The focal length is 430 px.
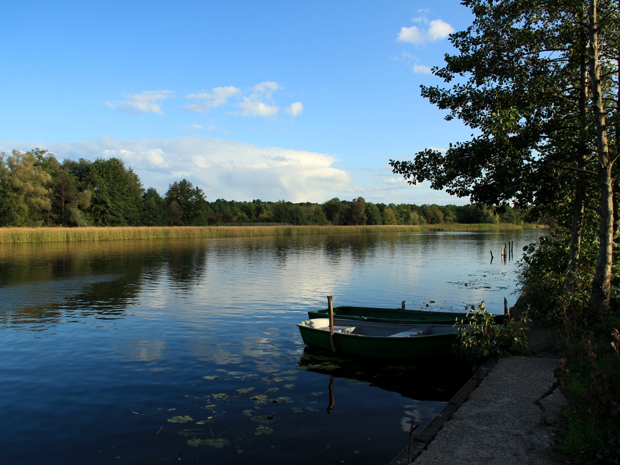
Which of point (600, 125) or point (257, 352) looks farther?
point (257, 352)

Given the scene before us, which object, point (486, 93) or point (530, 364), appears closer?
point (530, 364)

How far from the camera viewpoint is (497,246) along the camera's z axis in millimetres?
51997

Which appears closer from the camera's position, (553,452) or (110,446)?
(553,452)

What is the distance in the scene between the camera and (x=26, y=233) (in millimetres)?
52005

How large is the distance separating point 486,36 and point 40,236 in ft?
188

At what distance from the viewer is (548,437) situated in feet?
18.0

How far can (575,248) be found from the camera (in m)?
11.2

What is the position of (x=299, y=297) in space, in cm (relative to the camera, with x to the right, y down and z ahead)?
(-51, 302, 2021)

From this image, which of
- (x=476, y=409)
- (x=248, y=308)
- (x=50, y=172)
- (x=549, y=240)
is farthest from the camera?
(x=50, y=172)

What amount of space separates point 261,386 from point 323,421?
2.04 metres

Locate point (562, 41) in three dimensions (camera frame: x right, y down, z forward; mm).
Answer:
(6267, -4732, 10844)

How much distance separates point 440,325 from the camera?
1153 centimetres

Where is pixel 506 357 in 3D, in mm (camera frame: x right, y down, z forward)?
(4205, 2669, 9319)

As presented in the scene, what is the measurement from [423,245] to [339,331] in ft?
147

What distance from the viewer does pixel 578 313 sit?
9706 mm

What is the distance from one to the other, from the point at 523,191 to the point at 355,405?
6877 millimetres

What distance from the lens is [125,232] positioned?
64.4 meters

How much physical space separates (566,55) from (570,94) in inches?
46.5

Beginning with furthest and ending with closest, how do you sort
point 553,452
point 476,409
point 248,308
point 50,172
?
point 50,172 → point 248,308 → point 476,409 → point 553,452

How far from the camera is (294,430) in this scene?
23.4ft

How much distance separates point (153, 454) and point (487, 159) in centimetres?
975

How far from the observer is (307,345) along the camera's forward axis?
1223cm
